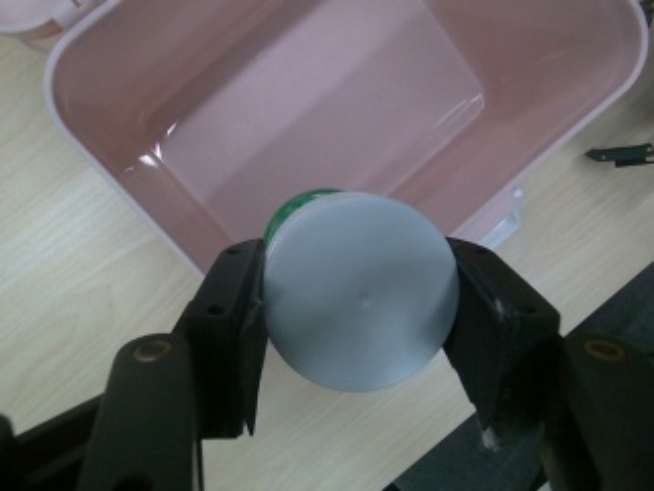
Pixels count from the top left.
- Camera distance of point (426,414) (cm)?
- 34.9 centimetres
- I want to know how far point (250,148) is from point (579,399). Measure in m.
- 0.262 metres
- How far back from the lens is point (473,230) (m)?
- 0.211 metres
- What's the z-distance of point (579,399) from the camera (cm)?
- 6.2 centimetres
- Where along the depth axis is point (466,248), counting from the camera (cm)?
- 9.9 centimetres
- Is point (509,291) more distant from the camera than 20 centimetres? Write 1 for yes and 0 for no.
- 0
